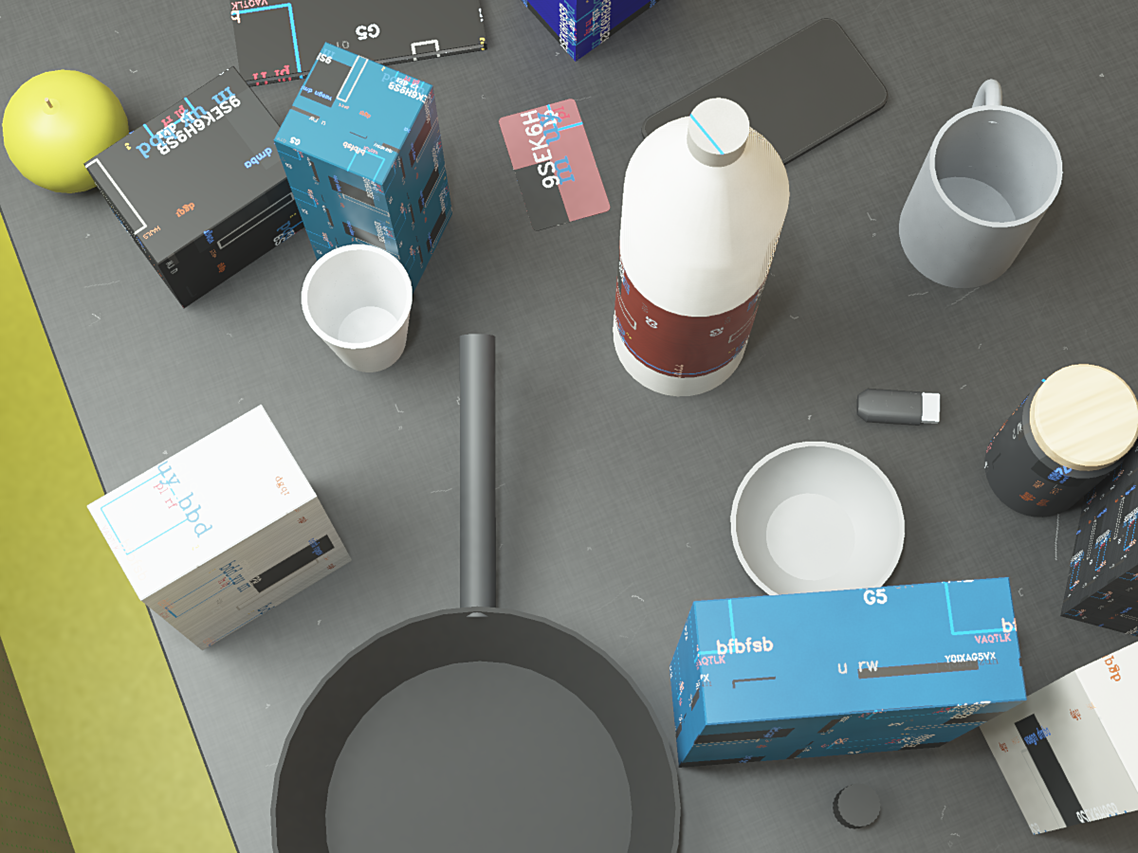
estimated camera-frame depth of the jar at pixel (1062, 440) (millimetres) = 1039
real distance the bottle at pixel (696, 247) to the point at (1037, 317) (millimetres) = 347
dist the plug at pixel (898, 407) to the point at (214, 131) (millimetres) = 468
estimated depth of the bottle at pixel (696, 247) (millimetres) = 944
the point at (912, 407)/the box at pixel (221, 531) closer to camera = box at pixel (221, 531)
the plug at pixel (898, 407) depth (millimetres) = 1161
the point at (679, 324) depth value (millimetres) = 1043
